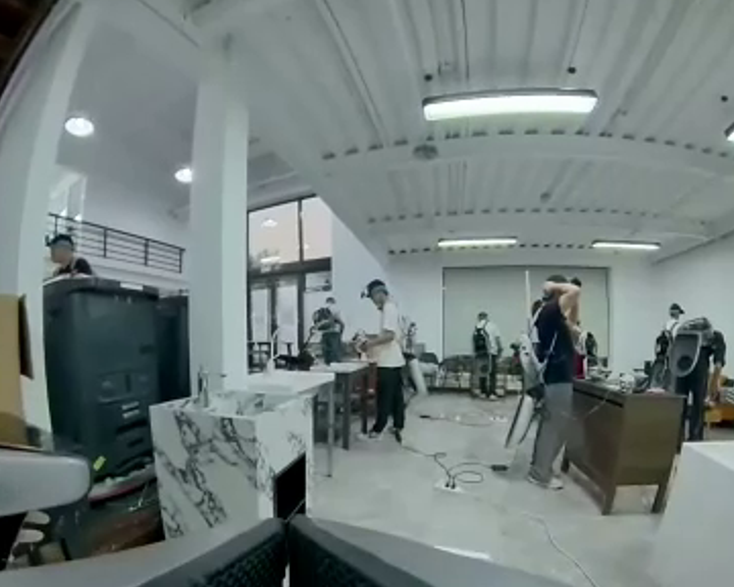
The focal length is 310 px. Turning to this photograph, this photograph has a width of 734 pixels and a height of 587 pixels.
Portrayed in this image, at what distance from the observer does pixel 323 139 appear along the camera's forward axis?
2887 mm

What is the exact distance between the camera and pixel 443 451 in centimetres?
263.0

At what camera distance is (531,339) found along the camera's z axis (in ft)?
7.157

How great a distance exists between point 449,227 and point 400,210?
770mm

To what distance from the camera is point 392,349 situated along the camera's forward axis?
303.5 centimetres

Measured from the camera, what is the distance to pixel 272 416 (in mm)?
847

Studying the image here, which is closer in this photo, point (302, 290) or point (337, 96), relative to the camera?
point (337, 96)

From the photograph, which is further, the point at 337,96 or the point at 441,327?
the point at 441,327

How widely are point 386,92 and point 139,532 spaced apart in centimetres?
313.0

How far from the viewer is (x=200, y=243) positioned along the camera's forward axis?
57.84 inches

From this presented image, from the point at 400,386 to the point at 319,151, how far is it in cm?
248.0

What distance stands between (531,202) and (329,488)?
427.2 centimetres

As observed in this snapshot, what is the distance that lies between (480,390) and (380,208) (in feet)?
10.766

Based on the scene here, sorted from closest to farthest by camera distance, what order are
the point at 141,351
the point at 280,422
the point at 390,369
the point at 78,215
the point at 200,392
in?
the point at 280,422, the point at 200,392, the point at 141,351, the point at 390,369, the point at 78,215

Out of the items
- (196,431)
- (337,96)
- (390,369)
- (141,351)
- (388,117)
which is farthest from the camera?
(390,369)

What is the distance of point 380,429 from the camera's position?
2.934m

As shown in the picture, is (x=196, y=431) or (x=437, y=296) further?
(x=437, y=296)

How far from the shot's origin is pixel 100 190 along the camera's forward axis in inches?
179.86

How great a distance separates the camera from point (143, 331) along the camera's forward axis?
1.255m

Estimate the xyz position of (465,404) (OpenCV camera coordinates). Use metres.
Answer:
(1.604, 1.664, 4.681)

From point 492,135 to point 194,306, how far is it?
2.929 m

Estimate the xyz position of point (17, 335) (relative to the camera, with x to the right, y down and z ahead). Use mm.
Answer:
(-958, 53, 517)

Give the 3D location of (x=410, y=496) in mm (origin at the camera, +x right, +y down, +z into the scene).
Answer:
(348, 1297, 1776)
